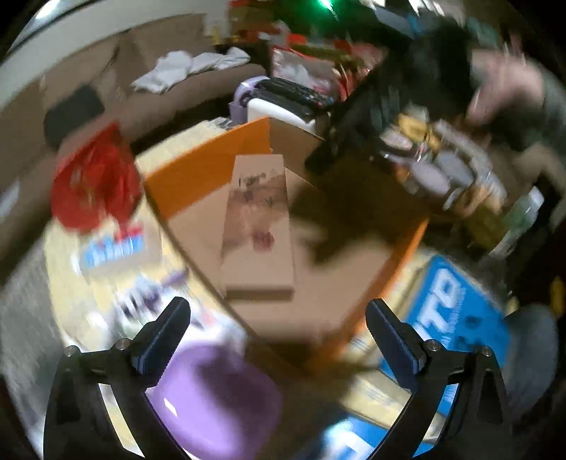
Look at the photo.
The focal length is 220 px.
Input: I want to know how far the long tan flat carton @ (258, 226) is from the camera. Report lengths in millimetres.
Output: About 254 millimetres.
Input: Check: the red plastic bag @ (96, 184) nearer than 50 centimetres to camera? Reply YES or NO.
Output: YES.
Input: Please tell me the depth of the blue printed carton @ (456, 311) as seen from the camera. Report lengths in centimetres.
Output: About 17.7 centimetres.
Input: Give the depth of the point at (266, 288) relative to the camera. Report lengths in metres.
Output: About 0.218 metres.
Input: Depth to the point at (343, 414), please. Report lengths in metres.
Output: About 0.169 metres.
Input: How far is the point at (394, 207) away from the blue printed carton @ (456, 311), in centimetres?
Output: About 16.3 centimetres.
